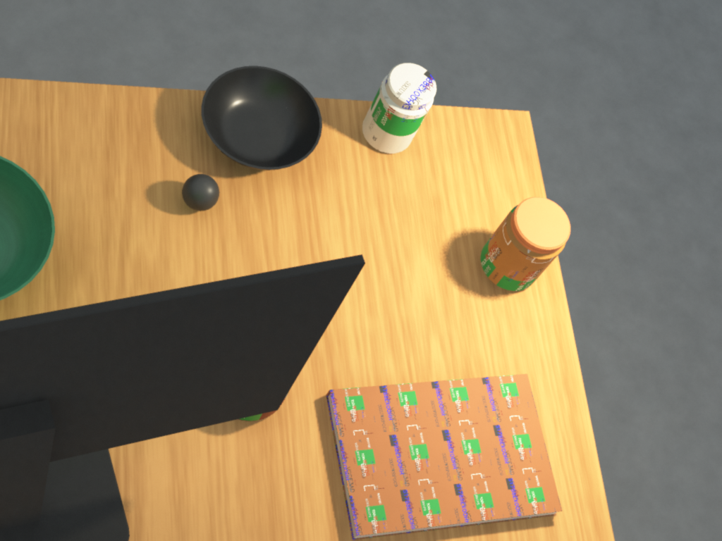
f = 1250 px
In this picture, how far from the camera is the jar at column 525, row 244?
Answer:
1.43 m
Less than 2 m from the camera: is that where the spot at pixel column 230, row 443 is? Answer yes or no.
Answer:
yes
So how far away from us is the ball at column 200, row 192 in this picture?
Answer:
1.42 m
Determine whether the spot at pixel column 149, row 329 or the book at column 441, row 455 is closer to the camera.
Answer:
the spot at pixel column 149, row 329
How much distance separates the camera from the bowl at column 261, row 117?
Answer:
1.53 m
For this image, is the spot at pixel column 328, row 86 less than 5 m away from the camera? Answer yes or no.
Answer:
yes
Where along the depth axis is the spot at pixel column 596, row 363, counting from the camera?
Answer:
2.39 m
